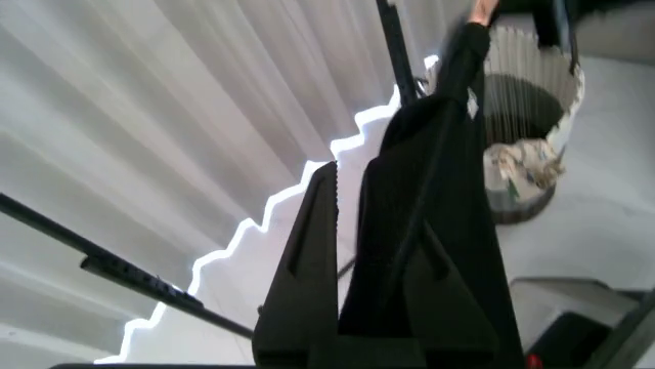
**Question:** Range to the point at (245,262)?
Options: 66 cm | 134 cm | 94 cm | 192 cm
**Answer:** 134 cm

**Question:** What distance is the point at (218,256) from the camera at?
Options: 48 cm | 140 cm | 82 cm | 240 cm
**Answer:** 140 cm

**Question:** What's the range from the camera to the point at (76,218)?
Options: 242 cm | 161 cm | 107 cm
**Answer:** 107 cm

**Question:** How long would a straight line from the point at (245,262) to the point at (317,64) be?
Options: 84 cm | 128 cm
**Answer:** 84 cm

**Question:** The point at (164,158) is how far from the camera?
Options: 31 cm | 59 cm | 115 cm
**Answer:** 115 cm

**Question:** need distance the point at (631,45) to the point at (76,218)
Options: 120 cm | 203 cm | 71 cm
**Answer:** 203 cm

**Question:** Tell me if the point at (195,336) is beyond 60 cm from the camera.
Options: No | Yes
**Answer:** Yes

